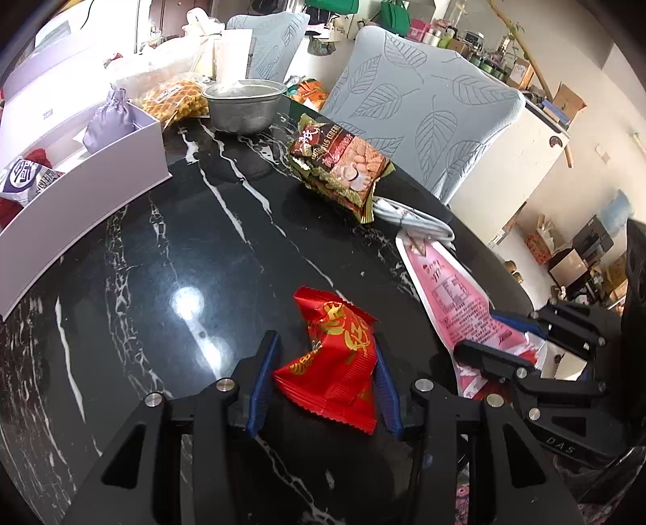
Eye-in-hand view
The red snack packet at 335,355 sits nine centimetres from the camera.
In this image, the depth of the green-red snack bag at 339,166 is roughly seventeen centimetres.
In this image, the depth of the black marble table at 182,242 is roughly fifteen centimetres.
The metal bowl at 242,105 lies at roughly twenty centimetres from the camera.
